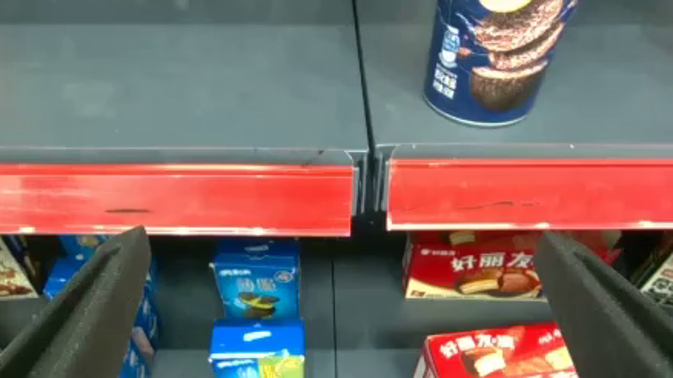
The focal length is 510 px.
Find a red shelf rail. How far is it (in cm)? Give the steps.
Pixel: (205, 198)
Edges: (87, 165), (87, 233)
Apparent size = 233 − 165 = 68 px
Physical size ≈ 4.1 cm
Depth = focal length × physical size / apparent size = 510 × 4.1 / 68 = 30.8 cm
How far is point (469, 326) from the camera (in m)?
0.69
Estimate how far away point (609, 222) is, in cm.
29.7
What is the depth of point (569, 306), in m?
0.11
